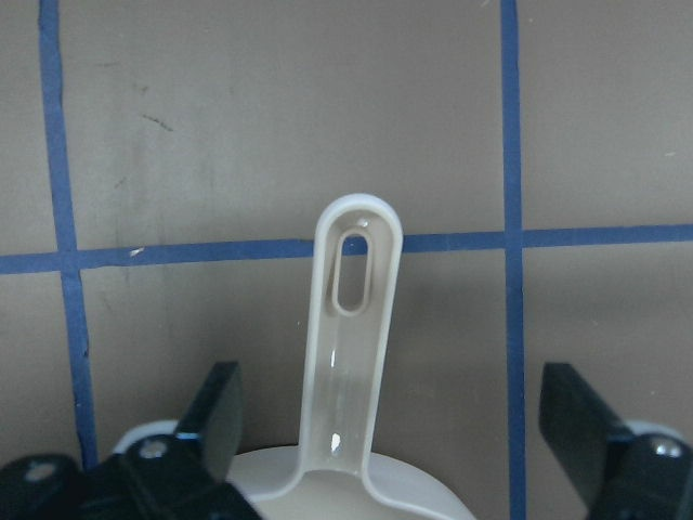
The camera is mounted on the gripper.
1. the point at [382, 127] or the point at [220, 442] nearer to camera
Looks like the point at [220, 442].
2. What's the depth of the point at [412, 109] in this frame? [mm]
It's 265 millimeters away.
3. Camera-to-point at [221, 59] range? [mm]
That's 260 millimeters.
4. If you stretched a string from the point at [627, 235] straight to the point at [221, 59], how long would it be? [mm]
About 236 millimeters.
